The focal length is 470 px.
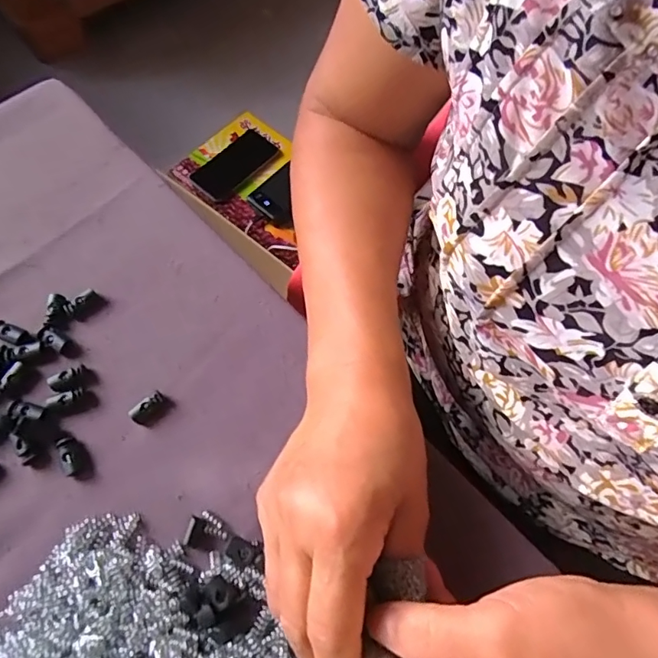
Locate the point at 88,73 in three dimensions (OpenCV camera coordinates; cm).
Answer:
(-64.7, -68.9, 124.6)

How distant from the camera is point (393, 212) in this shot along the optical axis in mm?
304

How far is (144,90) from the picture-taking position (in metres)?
1.38

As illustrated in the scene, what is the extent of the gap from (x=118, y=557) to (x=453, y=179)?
0.827ft

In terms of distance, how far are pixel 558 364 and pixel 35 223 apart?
339mm

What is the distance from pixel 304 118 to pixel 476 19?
0.16 m

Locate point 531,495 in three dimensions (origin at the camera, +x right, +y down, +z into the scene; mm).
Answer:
(143, 117, 336)

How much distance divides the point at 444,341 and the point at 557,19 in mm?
190

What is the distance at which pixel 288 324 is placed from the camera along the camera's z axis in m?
0.30

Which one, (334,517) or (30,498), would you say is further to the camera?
(30,498)

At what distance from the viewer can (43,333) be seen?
0.954ft

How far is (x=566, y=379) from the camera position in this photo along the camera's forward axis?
211mm

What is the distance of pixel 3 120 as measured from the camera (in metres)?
0.37

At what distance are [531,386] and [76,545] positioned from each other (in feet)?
0.82

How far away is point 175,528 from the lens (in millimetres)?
259

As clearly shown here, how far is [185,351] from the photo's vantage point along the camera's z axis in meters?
0.30

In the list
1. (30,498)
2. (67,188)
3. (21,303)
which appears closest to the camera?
(30,498)

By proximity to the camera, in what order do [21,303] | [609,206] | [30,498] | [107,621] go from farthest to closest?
1. [21,303]
2. [30,498]
3. [107,621]
4. [609,206]

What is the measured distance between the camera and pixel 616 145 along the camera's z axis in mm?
164

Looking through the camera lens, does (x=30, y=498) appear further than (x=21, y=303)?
No

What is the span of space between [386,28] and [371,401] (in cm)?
18.2

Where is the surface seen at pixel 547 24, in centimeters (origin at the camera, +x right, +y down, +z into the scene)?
(7.6, -10.5, 15.9)

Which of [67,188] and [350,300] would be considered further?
[67,188]
